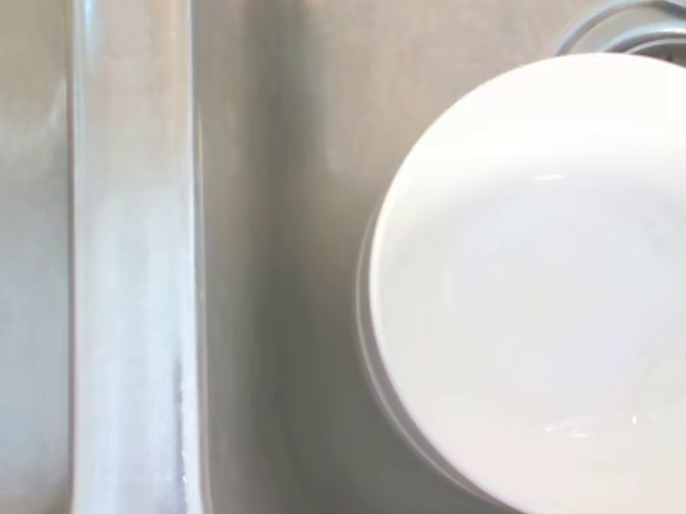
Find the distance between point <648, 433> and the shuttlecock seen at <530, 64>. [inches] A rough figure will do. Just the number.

No shuttlecock visible

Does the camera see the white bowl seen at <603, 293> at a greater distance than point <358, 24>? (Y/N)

N

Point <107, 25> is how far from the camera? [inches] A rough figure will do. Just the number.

9

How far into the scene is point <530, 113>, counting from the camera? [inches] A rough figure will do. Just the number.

13

